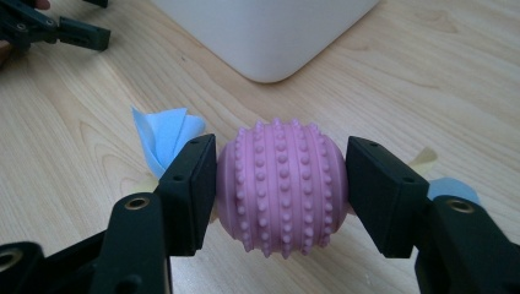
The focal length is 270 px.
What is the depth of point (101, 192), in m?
0.21
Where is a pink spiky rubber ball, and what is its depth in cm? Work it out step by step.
Location: (282, 189)
Edges: (217, 188), (346, 188)
Size in pixels = 346 − 217 = 129 px
Actual size ≈ 4.6 cm
Distance = focal length × actual size ÷ size in pixels = 270 × 4.6 ÷ 129 = 9.6 cm
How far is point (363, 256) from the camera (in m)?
0.17
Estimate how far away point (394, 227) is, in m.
0.07
